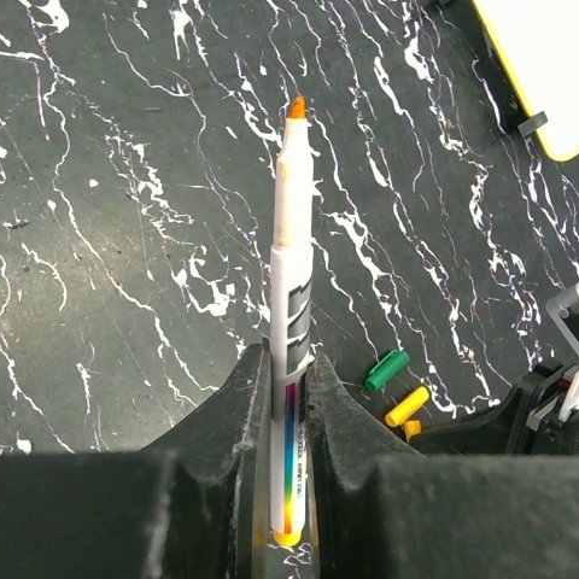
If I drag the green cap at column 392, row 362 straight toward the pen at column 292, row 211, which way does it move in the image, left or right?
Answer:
left
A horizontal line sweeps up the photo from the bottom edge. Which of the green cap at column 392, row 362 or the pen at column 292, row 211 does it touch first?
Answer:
the green cap
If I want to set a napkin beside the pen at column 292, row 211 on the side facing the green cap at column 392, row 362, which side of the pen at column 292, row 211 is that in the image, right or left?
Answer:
right
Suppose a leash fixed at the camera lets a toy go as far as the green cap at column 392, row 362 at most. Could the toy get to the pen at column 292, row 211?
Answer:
yes
